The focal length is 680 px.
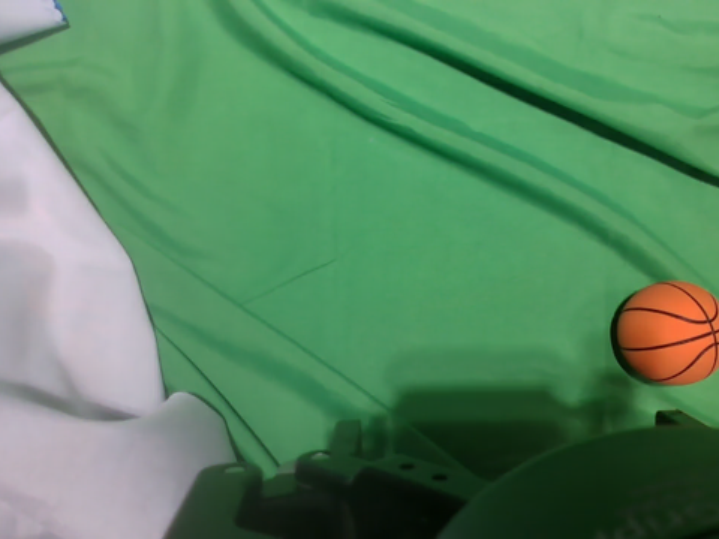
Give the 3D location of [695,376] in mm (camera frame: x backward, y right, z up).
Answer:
(-370, 187, -60)

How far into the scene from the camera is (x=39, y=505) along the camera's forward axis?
317mm

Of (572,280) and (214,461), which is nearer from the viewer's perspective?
(214,461)

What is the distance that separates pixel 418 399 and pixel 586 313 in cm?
11.7

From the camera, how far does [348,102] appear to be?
422 millimetres

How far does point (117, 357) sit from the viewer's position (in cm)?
41.2

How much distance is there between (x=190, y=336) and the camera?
1.402 ft

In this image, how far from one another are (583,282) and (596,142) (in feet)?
0.28

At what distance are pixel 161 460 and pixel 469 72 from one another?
28.4 centimetres

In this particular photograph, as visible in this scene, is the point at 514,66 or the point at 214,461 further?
the point at 514,66

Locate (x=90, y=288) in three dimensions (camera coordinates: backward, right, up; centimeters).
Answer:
(-41.7, -16.1, -1.1)

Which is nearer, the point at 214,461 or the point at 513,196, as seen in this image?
the point at 214,461

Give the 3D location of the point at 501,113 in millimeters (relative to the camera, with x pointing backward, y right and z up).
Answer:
(-418, 88, 97)

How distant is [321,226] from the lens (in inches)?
16.73

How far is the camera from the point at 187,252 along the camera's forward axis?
428 millimetres

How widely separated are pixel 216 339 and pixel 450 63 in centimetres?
22.4

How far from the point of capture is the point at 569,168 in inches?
16.38

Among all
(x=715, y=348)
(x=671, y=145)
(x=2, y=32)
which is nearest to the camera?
(x=715, y=348)

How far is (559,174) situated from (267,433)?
0.24 meters

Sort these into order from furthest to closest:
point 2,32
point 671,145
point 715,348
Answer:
point 2,32
point 671,145
point 715,348

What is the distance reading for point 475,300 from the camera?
0.42 m

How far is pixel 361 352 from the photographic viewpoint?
423mm

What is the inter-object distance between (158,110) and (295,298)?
0.14 m
